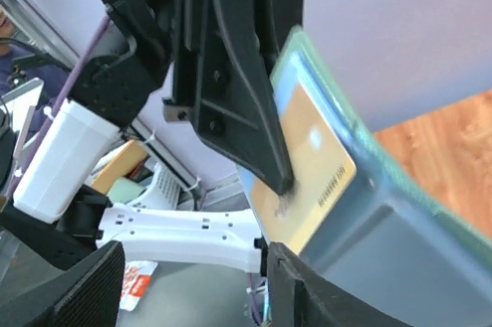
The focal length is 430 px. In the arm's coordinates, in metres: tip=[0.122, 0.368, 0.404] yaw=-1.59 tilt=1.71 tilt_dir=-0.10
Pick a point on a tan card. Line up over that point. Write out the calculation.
Tan card: pixel (292, 215)
Going straight down, the gripper lands: below the picture
Offset right in the picture ≈ 0.021 m
Offset up in the picture ≈ 0.049 m
Picture right, in the arm's axes = (cos(yaw), sin(yaw)) = (cos(-1.59), sin(-1.59)) = (-0.019, -1.000)
Picture up, in the arm's axes = (-sin(yaw), cos(yaw)) = (1.000, -0.019)
Move = offset right × picture right + offset up × picture up = 0.021 × (-0.019, -1.000) + 0.049 × (1.000, -0.019) = (0.049, -0.022) m
Target = tip + move = (0.122, 0.368) + (0.049, -0.022) = (0.171, 0.346) m
Distance to move = √(0.049² + (-0.022)²) = 0.054 m
Lined up already (within 0.02 m)? 0.054 ≥ 0.02, so no
